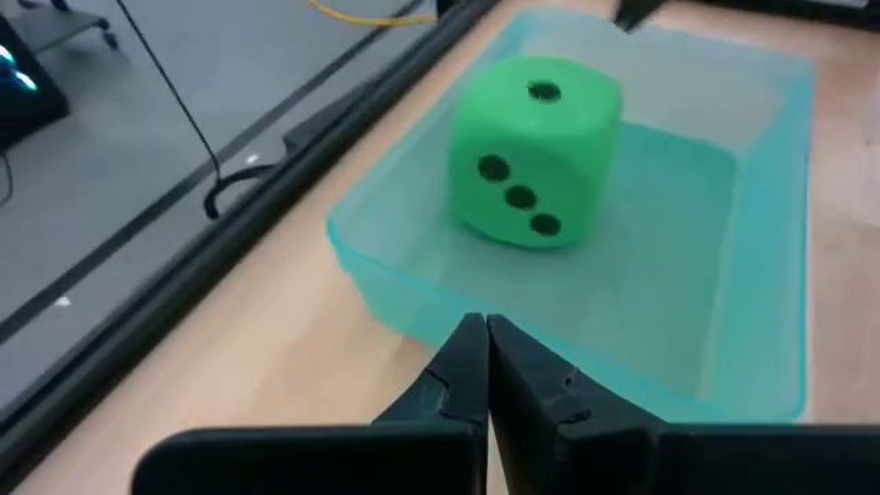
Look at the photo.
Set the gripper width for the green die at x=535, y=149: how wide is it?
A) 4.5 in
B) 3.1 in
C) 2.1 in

B

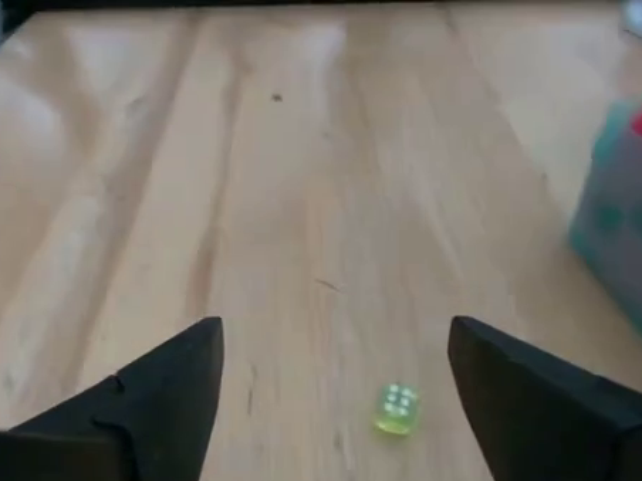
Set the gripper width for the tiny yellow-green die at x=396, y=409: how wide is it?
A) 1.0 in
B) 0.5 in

B

